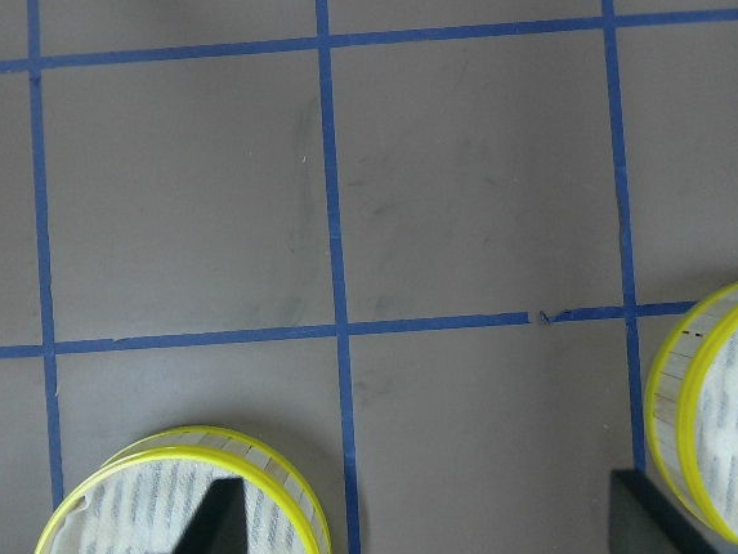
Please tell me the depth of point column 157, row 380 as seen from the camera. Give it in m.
0.503
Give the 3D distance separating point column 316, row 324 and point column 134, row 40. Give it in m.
0.281
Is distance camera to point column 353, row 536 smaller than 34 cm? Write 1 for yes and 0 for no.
0
